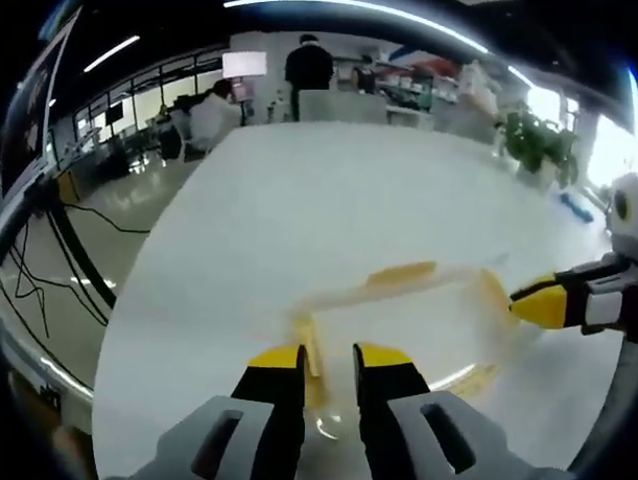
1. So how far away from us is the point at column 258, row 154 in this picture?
roughly 48.0 cm
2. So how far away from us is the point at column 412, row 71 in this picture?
roughly 337.4 cm
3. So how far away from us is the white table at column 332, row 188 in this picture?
roughly 32.6 cm
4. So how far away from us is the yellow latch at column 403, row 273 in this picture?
roughly 19.2 cm
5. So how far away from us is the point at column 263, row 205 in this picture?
roughly 28.8 cm
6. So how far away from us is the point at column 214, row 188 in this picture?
roughly 33.8 cm
